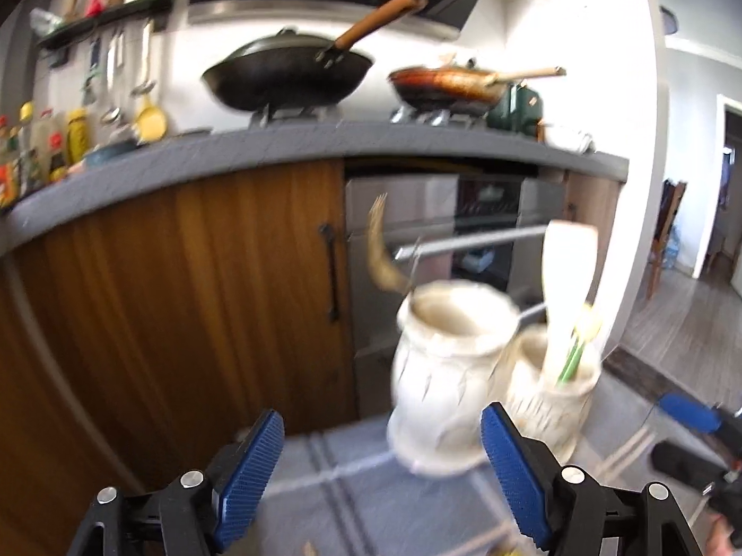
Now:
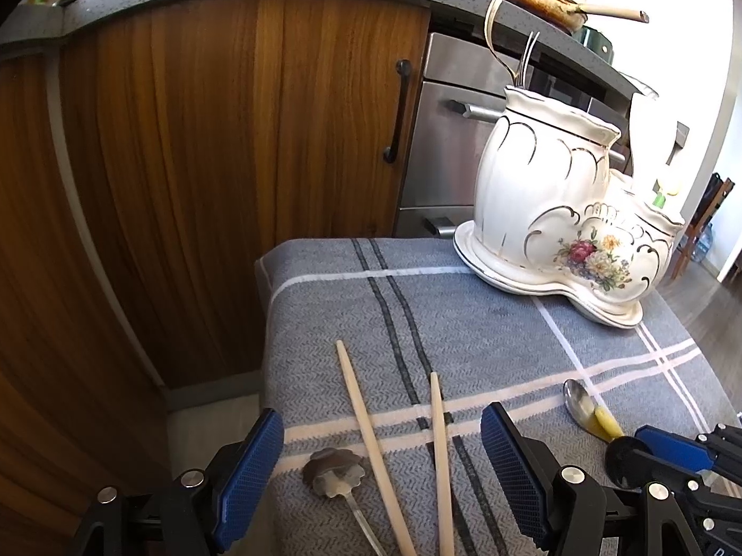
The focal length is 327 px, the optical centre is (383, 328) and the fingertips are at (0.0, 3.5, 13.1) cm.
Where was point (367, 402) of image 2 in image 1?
out of view
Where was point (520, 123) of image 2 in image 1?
[416, 349]
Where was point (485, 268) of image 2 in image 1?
[413, 460]
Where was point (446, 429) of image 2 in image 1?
out of view
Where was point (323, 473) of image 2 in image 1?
out of view
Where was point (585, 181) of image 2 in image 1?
[480, 397]
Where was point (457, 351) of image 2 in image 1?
[395, 535]
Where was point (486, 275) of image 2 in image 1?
[414, 468]
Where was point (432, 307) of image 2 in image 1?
[373, 502]
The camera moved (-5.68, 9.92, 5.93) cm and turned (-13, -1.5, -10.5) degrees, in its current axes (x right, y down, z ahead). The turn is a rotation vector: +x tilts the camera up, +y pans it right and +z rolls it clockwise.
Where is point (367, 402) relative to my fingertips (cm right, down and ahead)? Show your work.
Match in image 1: out of view, so can't triangulate
Estimated depth ≈ 16.8 cm
Right of the camera = (x - centre x) * depth / focal length = (367 - 383) * 16.8 / 327 = -0.8 cm
Down from the camera = (y - centre y) * depth / focal length = (402 - 328) * 16.8 / 327 = 3.8 cm
From the fingertips = (right, down, depth) - fingertips = (-0.8, 3.8, 16.8) - (0.0, 3.5, 13.1) = (-0.8, 0.3, 3.7) cm
Between the fingers? no
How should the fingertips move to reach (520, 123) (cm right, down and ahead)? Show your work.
Match in image 1: (416, 349)
Lens distortion: too large to triangulate
Estimated depth ≈ 15.9 cm
Right of the camera ≈ 8.4 cm
Down from the camera ≈ -12.6 cm
From the fingertips = (right, down, depth) - fingertips = (8.4, -12.6, 15.9) - (0.0, 3.5, 13.1) = (8.4, -16.1, 2.8) cm
Between the fingers? no
